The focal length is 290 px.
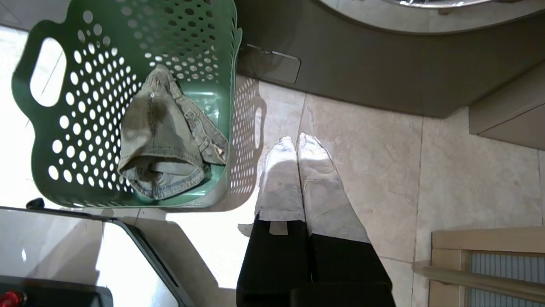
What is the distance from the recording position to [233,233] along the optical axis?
66.6 centimetres

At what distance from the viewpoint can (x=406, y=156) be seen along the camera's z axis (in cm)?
73.8

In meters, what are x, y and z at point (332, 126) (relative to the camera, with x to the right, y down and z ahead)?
(0.160, -0.072, 0.749)

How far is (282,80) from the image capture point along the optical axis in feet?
2.43

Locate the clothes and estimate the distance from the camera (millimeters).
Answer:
(165, 141), 571 millimeters

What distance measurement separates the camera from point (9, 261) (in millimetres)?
394

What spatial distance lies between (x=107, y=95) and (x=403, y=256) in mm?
741

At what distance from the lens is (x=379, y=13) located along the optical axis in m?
0.46

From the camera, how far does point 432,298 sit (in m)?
0.63

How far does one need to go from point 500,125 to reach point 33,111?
92.0 centimetres

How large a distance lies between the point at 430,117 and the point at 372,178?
23.7 centimetres

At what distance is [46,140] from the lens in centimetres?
40.2

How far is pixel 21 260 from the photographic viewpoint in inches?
15.56

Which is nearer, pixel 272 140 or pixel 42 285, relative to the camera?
pixel 42 285

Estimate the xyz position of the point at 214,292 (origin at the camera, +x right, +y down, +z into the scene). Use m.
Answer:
(-0.127, 0.305, 0.622)

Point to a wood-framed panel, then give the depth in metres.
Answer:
(497,262), 0.494 metres

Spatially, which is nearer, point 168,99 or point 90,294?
point 90,294

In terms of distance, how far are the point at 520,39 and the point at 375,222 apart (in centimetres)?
45.3

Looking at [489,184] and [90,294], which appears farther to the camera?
[489,184]

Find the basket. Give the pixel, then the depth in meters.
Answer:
(90, 141), 0.496 meters
